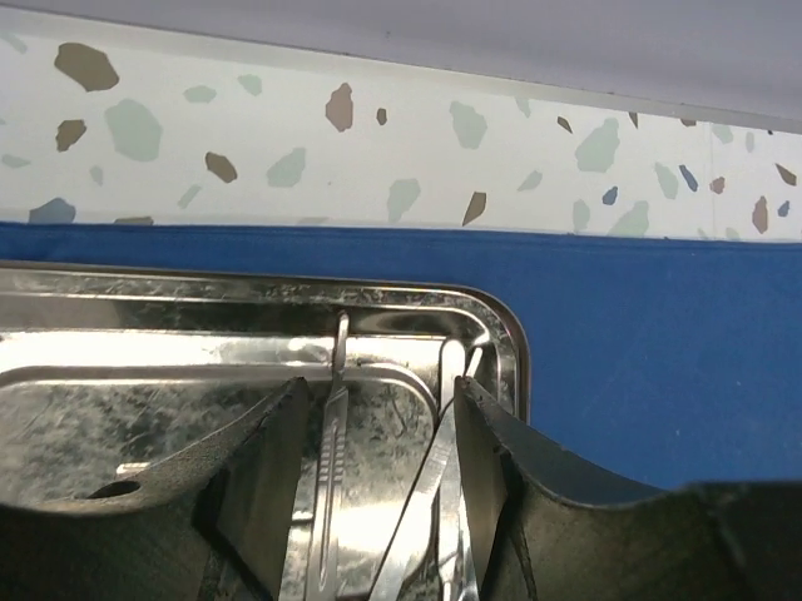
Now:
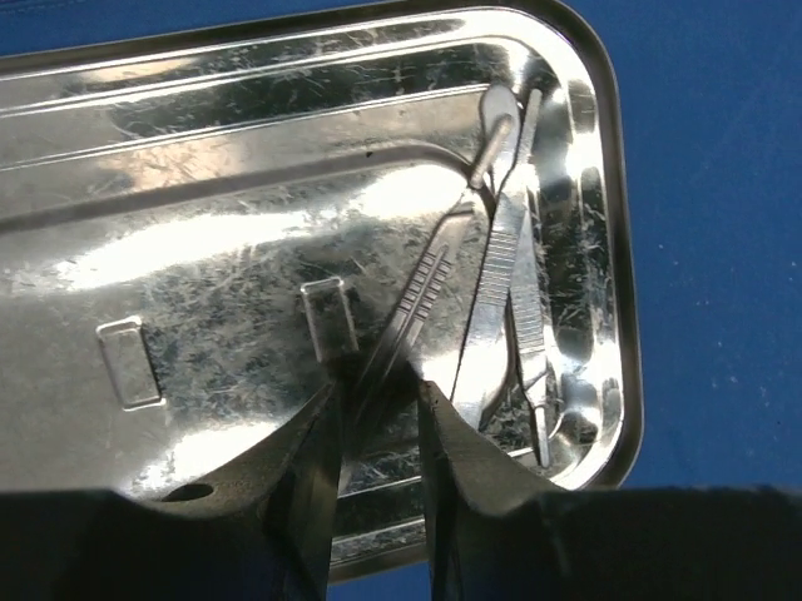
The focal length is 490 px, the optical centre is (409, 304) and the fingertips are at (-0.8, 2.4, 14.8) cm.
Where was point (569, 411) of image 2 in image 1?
[469, 589]
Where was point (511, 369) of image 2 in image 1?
[431, 549]
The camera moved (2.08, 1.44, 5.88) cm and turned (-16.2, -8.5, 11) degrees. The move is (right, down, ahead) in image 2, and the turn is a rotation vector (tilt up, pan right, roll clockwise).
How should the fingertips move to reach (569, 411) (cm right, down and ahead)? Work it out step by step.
Match in image 1: (469, 589)
Lens distortion: small
Without the rotation = (469, 589) rotated by (16.2, 8.5, -11) degrees = (571, 412)
Shift in x = 571 - 569 = 2 px, too small to triangulate
Depth by eye ≈ 16.4 cm
Right of the camera = (x - centre x) × depth / focal length = (569 - 409) × 16.4 / 490 = 5.4 cm
Down from the camera = (y - centre y) × depth / focal length = (411 - 304) × 16.4 / 490 = 3.6 cm
From the fingertips = (right, down, depth) - fingertips = (5.4, 3.6, 16.4) - (-0.8, 2.4, 14.8) = (6.2, 1.2, 1.6) cm
Is that point where the fingertips would close? no
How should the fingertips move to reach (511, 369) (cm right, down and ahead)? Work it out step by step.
Match in image 1: (431, 549)
Lens distortion: small
Without the rotation = (431, 549) rotated by (16.2, 8.5, -11) degrees = (530, 383)
Shift in x = 530 - 511 = 19 px
Pixels from centre = 530 - 409 = 121 px
Depth = (focal length × move right - pixels from centre × move ahead) / shift = (490 × 2.08 - 121 × 5.88) / 19 = (1019.2 - 711.48) / 19 = 307.72 / 19 = 16.2 cm
Right of the camera = (x - centre x) × depth / focal length = (511 - 409) × 16.2 / 490 = 3.4 cm
Down from the camera = (y - centre y) × depth / focal length = (369 - 304) × 16.2 / 490 = 2.1 cm
From the fingertips = (right, down, depth) - fingertips = (3.4, 2.1, 16.2) - (-0.8, 2.4, 14.8) = (4.2, -0.3, 1.4) cm
Is that point where the fingertips would close? maybe
